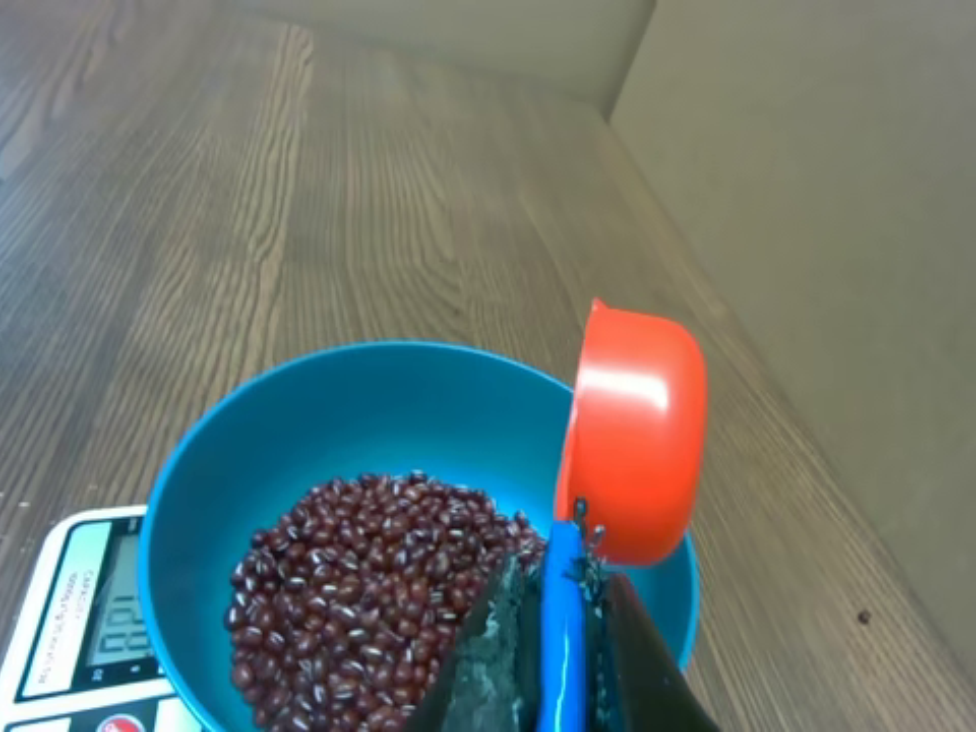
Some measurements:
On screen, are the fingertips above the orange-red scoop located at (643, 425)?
no
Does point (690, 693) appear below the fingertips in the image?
yes
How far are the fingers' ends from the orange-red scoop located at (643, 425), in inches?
2.1 in
